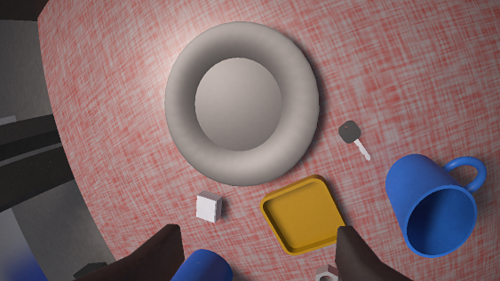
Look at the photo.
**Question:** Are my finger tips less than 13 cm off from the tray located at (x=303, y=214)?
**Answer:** No.

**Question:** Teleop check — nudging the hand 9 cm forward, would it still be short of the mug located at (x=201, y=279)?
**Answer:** Yes.

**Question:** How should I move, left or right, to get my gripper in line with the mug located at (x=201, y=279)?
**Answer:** Left.

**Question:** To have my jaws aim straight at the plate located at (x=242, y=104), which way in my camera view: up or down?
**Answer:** Up.

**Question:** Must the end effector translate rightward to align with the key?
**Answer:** Yes.

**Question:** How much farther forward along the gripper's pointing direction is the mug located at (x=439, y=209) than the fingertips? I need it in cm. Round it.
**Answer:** ~15 cm.

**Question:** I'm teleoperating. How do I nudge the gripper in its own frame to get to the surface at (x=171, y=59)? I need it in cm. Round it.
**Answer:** 14 cm left, then 14 cm up, then 24 cm forward.

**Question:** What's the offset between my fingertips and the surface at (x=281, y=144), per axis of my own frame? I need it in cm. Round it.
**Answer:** 1 cm right, then 3 cm up, then 21 cm forward.

